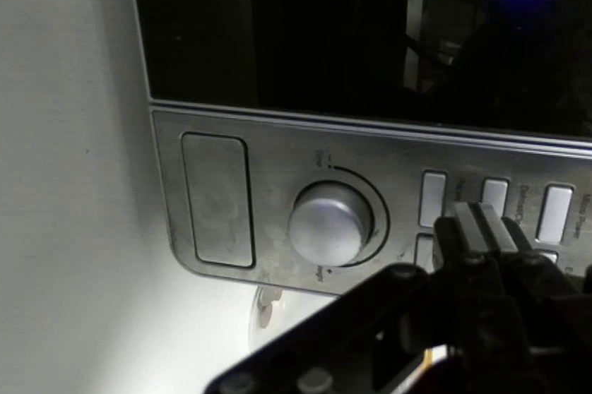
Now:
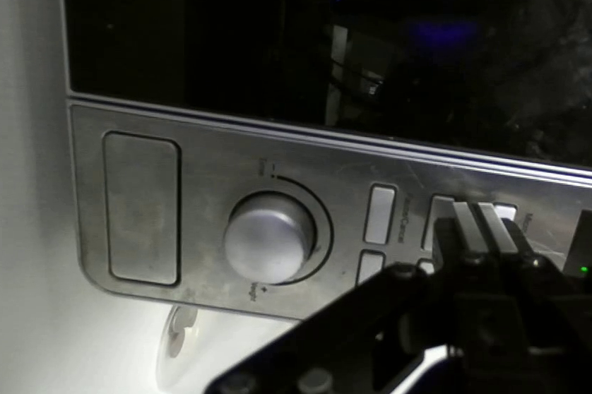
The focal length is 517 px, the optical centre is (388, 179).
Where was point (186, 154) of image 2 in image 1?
[251, 149]
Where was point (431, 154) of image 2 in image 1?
[480, 139]
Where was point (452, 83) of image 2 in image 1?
[498, 66]
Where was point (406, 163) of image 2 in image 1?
[456, 148]
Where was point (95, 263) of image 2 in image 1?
[183, 248]
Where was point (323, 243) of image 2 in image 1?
[381, 227]
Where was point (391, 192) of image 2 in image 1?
[442, 177]
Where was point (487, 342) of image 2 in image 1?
on the gripper
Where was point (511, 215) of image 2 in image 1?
[566, 196]
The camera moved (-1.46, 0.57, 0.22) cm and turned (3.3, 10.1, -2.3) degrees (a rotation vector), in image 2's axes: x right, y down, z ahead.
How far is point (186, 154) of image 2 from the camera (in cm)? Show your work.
In image 1: (251, 149)
Lens distortion: small
Corrected for the turn = (251, 149) rotated by (-3.3, -10.1, 2.3) degrees = (149, 170)
Shift in x = 149 - 186 = -37 px
Pixels from centre = 149 - 388 = -239 px
Depth = (focal length * move right - pixels from centre * move ahead) / shift = (517 * (-1.46) - (-239) * 0.22) / (-37) = (-754.82 - (-52.58)) / (-37) = -702.24 / (-37) = 19.0 cm
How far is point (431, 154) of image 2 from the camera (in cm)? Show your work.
In image 1: (480, 139)
Lens distortion: small
Corrected for the turn = (480, 139) rotated by (-3.3, -10.1, 2.3) degrees = (389, 171)
Shift in x = 389 - 431 = -42 px
Pixels from centre = 389 - 388 = 1 px
Depth = (focal length * move right - pixels from centre * move ahead) / shift = (517 * (-1.46) - 1 * 0.22) / (-42) = (-754.82 - 0.22) / (-42) = -755.04 / (-42) = 18.0 cm
